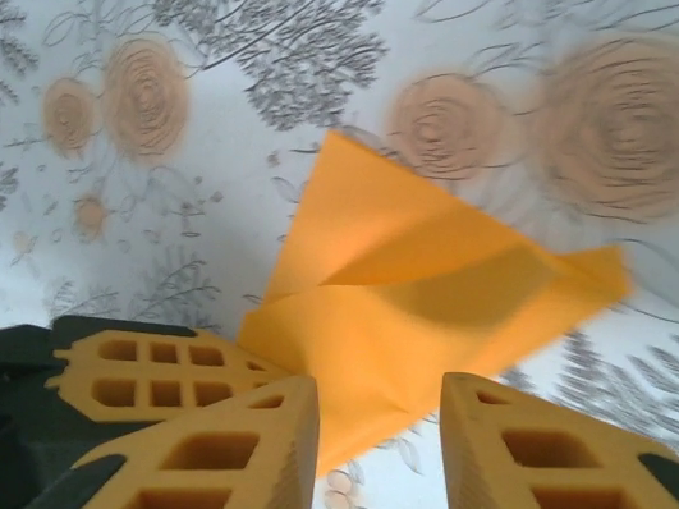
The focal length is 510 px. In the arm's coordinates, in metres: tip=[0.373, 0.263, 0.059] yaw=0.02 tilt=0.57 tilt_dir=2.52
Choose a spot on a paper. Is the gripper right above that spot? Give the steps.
Paper: pixel (399, 287)
Spot straight below the gripper: (446, 337)
Offset right in the image: about -0.014 m
Offset up in the image: about 0.010 m
Image right, in the arm's axes = (cos(yaw), sin(yaw)) = (cos(0.02), sin(0.02)) = (1.000, 0.020)
Image up, in the arm's axes = (-sin(yaw), cos(yaw)) = (-0.020, 1.000)
Move = offset right * image right + offset up * image up = -0.014 * (1.000, 0.020) + 0.010 * (-0.020, 1.000) = (-0.014, 0.010) m
New position = tip + move = (0.373, 0.263) + (-0.014, 0.010) = (0.359, 0.273) m
Distance to move = sqrt((-0.014)^2 + 0.010^2) = 0.017 m
Lined up (within 0.02 m)? 0.017 < 0.02, so yes
